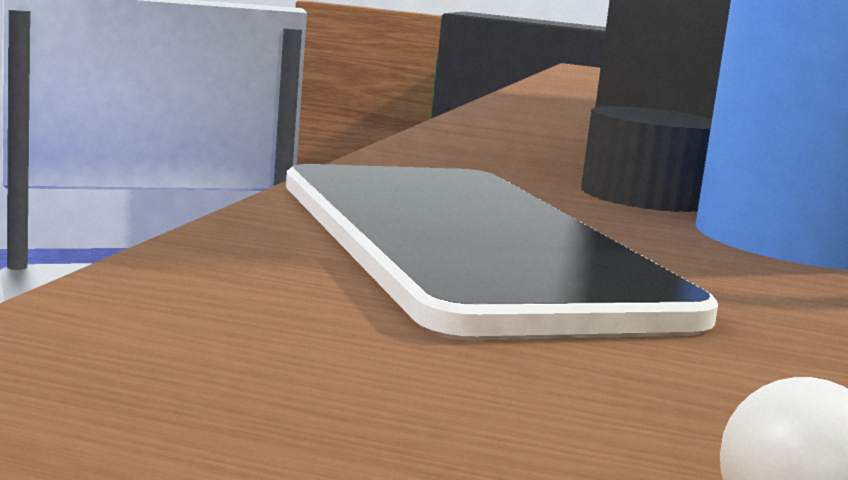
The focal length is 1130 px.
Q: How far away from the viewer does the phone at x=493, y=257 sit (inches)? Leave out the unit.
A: 11.2
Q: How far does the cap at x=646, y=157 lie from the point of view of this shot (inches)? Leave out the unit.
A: 15.8
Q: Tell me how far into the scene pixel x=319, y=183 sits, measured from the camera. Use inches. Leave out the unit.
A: 13.9
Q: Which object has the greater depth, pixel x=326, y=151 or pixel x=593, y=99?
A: pixel x=326, y=151
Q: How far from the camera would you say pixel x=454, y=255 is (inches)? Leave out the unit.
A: 11.1
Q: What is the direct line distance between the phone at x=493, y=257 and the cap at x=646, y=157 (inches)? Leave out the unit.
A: 5.3
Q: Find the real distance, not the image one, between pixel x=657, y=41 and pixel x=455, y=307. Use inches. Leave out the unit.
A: 11.6
